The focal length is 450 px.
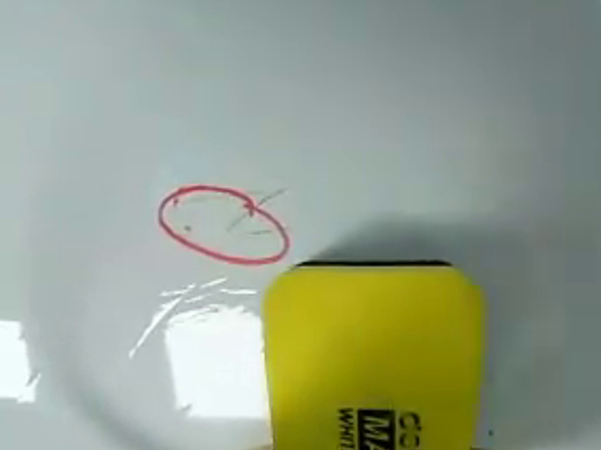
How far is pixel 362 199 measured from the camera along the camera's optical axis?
0.124 metres

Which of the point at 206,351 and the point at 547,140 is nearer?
the point at 547,140

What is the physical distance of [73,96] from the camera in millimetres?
153

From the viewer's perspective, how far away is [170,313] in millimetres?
140

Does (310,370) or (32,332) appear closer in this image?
(310,370)

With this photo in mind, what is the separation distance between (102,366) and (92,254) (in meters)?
0.041

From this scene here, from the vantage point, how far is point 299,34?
13.0cm

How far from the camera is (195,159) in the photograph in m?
0.138

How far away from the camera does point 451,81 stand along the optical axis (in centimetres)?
11.8

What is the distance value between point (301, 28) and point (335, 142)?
0.039 meters

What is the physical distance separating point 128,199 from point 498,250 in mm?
118

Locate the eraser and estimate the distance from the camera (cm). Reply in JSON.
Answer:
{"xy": [373, 421], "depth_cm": 8.5}

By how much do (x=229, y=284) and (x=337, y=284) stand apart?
55 mm

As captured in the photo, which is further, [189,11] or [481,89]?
[189,11]

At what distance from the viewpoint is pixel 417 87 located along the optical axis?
0.120 m

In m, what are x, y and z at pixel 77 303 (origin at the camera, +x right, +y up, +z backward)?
(-0.085, -0.027, -0.151)

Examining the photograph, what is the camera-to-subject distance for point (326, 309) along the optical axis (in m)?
0.088

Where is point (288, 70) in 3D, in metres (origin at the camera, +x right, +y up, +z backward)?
(-0.005, 0.047, -0.130)
